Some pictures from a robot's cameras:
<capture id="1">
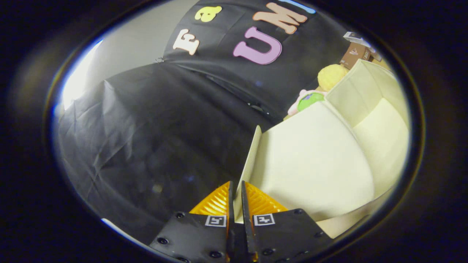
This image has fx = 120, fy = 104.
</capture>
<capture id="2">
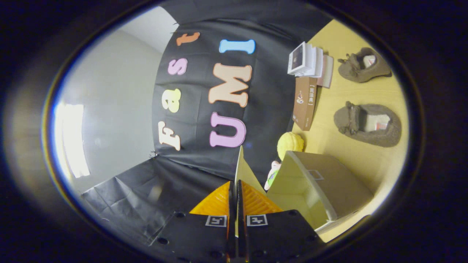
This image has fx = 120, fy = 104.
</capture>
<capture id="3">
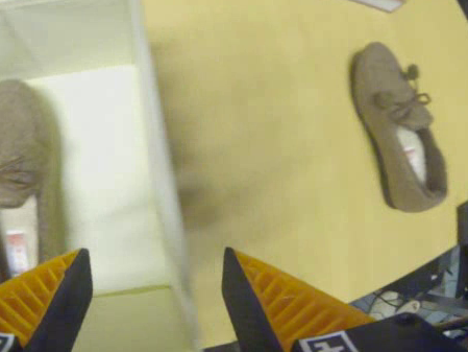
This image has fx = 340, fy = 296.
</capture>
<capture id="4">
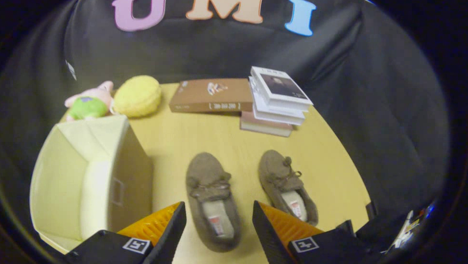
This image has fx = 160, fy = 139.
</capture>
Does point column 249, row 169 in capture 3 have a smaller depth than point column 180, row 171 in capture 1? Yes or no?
Yes
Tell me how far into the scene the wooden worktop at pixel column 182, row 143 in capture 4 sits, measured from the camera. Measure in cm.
40.7cm
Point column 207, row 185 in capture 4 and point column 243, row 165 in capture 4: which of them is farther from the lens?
Point column 243, row 165 in capture 4
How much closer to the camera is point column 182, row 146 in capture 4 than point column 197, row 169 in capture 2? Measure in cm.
73.7cm
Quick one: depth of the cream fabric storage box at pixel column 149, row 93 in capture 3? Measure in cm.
17.7cm
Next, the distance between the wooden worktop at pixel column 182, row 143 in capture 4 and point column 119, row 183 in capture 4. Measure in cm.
24.9cm
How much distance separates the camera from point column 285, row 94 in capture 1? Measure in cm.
84.0cm
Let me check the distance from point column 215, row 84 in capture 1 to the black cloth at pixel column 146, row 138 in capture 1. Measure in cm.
67.6cm
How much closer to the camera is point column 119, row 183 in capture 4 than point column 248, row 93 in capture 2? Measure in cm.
70.7cm
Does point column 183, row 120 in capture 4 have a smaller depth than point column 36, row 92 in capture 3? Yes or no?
No
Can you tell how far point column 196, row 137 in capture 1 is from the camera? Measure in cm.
61.4cm
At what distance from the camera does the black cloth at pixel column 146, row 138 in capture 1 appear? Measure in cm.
48.2cm
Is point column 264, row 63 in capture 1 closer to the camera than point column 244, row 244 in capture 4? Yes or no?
No
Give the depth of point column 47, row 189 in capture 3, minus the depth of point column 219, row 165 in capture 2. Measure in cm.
-86.7cm
